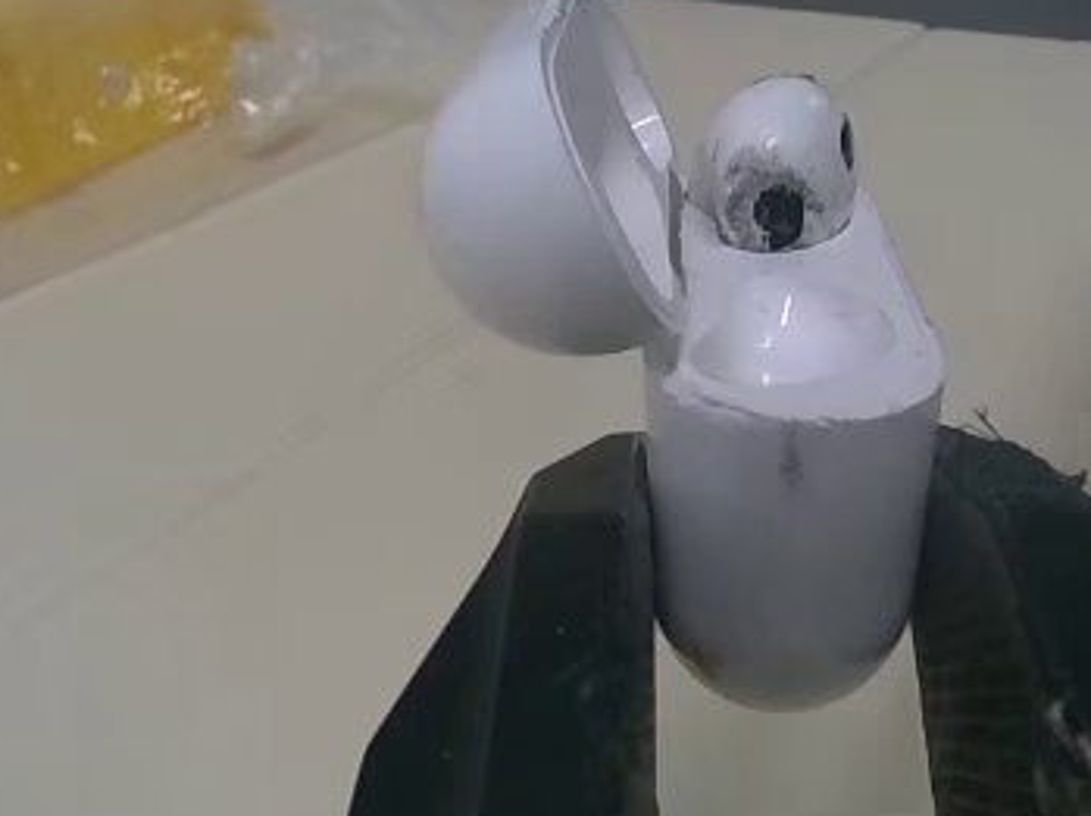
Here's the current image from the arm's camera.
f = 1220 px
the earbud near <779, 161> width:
0.011 meters
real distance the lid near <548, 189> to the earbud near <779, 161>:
0.016 meters
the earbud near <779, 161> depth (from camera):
0.081 meters
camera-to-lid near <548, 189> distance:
0.074 meters
